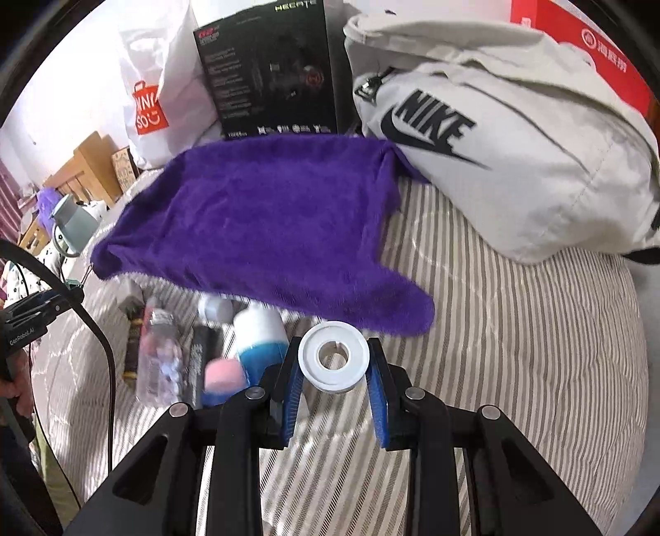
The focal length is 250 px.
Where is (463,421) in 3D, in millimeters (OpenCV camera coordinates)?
(39, 44, 62)

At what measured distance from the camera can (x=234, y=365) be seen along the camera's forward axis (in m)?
0.16

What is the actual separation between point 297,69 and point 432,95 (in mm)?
193

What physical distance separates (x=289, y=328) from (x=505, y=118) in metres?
0.23

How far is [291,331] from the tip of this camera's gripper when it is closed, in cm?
6.6

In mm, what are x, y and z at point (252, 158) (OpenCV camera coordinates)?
(-115, -167, 306)

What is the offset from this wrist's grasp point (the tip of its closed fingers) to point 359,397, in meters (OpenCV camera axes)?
(0.015, 0.041, 0.026)

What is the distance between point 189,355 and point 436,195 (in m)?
0.28

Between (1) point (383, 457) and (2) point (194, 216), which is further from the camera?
(2) point (194, 216)

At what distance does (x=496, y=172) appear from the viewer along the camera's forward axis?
0.512ft

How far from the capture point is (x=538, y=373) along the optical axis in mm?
142

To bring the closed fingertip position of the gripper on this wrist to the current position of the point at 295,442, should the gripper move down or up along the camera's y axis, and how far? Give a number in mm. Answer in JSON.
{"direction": "down", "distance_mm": 70}

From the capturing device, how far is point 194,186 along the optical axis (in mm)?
304

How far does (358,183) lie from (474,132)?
137 millimetres

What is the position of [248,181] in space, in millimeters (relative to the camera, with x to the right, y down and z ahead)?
(-110, -125, 290)

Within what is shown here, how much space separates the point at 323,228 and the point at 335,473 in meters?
0.20

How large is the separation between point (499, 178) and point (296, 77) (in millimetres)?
287

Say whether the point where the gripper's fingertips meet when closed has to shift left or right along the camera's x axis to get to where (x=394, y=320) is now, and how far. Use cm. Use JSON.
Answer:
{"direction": "right", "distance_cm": 3.9}

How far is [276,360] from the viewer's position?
0.14 meters

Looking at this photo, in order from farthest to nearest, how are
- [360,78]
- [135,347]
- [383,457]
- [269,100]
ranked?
[269,100] → [360,78] → [135,347] → [383,457]

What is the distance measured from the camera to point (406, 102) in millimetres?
203

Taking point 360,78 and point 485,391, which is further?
point 360,78

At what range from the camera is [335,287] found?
0.518 ft

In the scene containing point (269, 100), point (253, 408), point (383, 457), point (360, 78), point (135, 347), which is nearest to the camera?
point (253, 408)

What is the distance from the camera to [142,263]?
0.21m

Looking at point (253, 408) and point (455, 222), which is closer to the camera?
point (253, 408)

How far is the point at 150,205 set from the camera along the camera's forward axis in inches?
10.91
